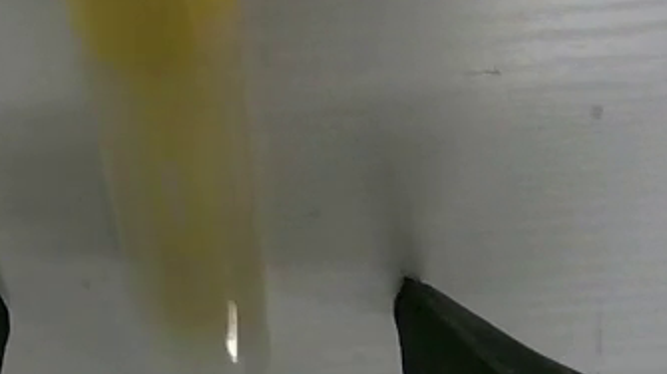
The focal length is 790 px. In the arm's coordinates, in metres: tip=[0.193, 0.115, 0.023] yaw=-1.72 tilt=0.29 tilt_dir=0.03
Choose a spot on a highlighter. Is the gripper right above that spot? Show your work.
Highlighter: pixel (152, 18)
Where the gripper would land: (201, 301)
Gap right in the picture: about -0.005 m
Gap up in the picture: about 0.057 m
Picture right, in the arm's axes = (cos(yaw), sin(yaw)) = (cos(-1.72), sin(-1.72)) = (-0.149, -0.989)
Picture up, in the arm's axes = (-sin(yaw), cos(yaw)) = (0.989, -0.149)
Move = gap right * picture right + gap up * picture up = -0.005 * (-0.149, -0.989) + 0.057 * (0.989, -0.149) = (0.057, -0.004) m
Goal = tip + move = (0.193, 0.115) + (0.057, -0.004) = (0.250, 0.111) m
Length of the move = sqrt(0.057^2 + (-0.004)^2) = 0.057 m
Lined up (within 0.02 m)? 0.057 >= 0.02, so no
